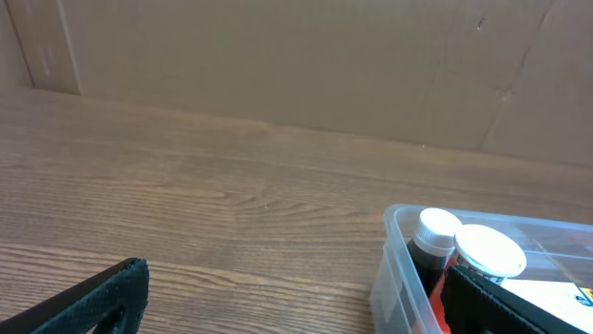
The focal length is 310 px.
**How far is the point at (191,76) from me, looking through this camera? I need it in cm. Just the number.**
58.0

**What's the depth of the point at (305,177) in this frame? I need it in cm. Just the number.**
45.8

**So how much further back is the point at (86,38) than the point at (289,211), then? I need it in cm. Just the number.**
16.9

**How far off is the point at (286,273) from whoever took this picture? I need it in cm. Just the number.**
30.1

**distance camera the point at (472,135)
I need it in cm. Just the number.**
61.9

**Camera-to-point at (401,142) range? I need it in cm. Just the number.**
62.0

